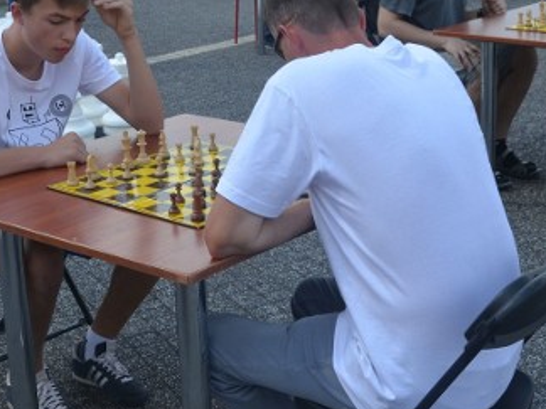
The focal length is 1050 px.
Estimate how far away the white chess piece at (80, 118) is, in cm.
590.4
